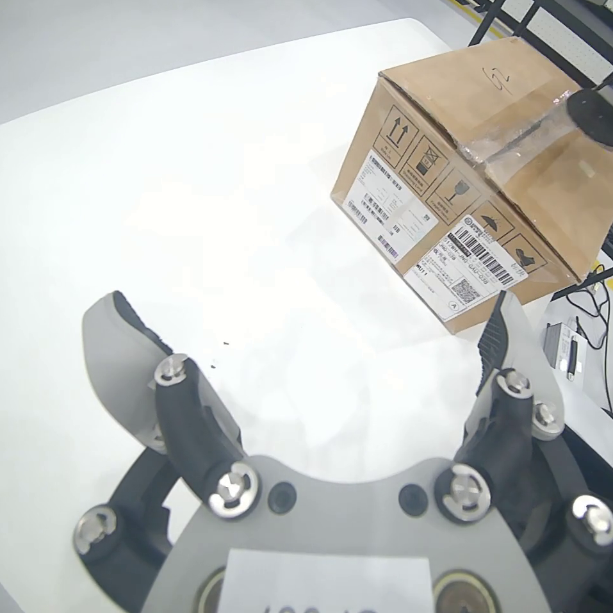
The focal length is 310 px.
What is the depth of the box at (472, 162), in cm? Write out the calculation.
Physical size ≈ 23.5 cm
Edges: (390, 69), (578, 282)
Size in pixels = √((578 − 390)² + (282 − 69)²) = 284 px
Distance from the camera = focal length × physical size / size in pixels = 310 × 23.5 / 284 = 25.7 cm
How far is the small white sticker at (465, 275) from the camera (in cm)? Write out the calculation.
Physical size ≈ 7.4 cm
Edges: (435, 245), (487, 298)
Size in pixels = √((487 − 435)² + (298 − 245)²) = 74 px
Distance from the camera = focal length × physical size / size in pixels = 310 × 7.4 / 74 = 31.0 cm
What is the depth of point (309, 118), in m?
0.442
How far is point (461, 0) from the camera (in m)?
2.496
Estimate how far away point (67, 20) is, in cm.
120.7
